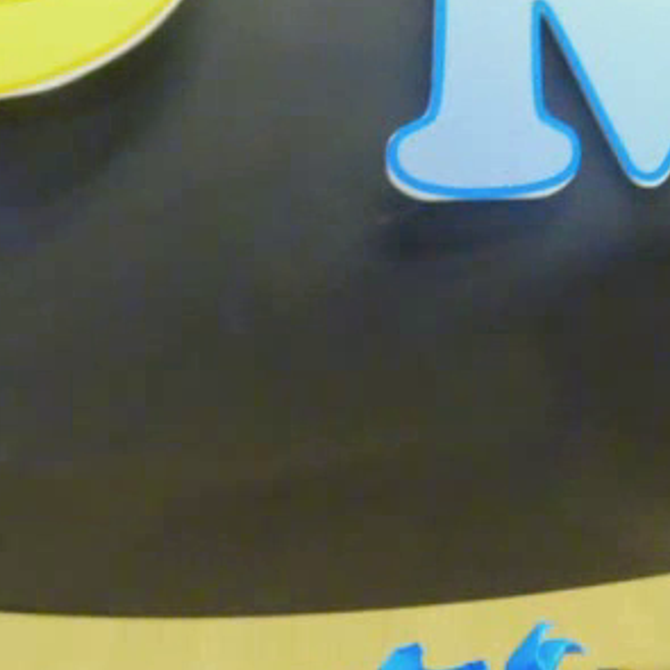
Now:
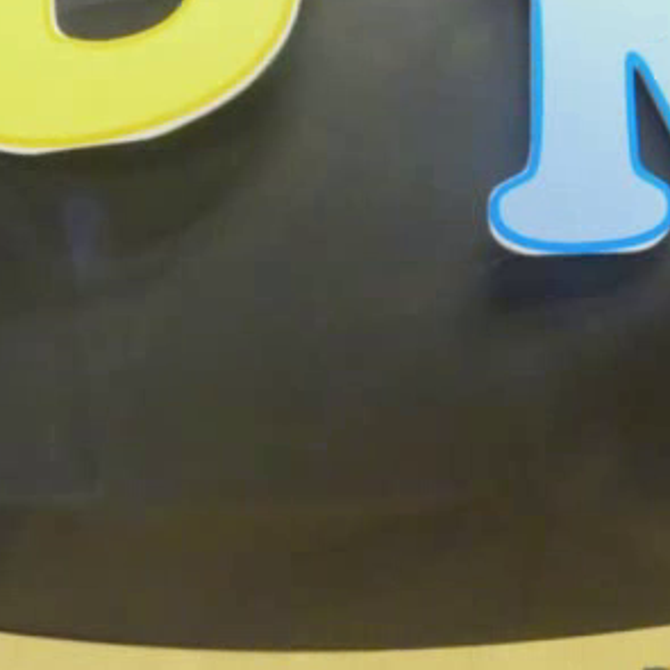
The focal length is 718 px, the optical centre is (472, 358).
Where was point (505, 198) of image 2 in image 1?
[403, 143]
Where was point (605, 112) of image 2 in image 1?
[509, 58]
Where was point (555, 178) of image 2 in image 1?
[455, 123]
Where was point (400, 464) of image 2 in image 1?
[302, 420]
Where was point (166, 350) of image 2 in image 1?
[66, 307]
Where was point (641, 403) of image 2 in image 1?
[547, 355]
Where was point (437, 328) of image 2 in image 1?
[336, 279]
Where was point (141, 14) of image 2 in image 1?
out of view
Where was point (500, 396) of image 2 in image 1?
[402, 349]
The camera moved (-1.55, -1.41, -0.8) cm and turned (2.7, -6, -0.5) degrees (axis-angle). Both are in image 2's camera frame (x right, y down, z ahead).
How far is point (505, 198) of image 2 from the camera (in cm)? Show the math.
Match in image 1: (403, 143)
Lens distortion: too large to triangulate
Estimated depth ≈ 42.5 cm
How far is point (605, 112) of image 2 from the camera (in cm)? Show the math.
Match in image 1: (509, 58)
Lens distortion: too large to triangulate
Estimated depth ≈ 42.7 cm
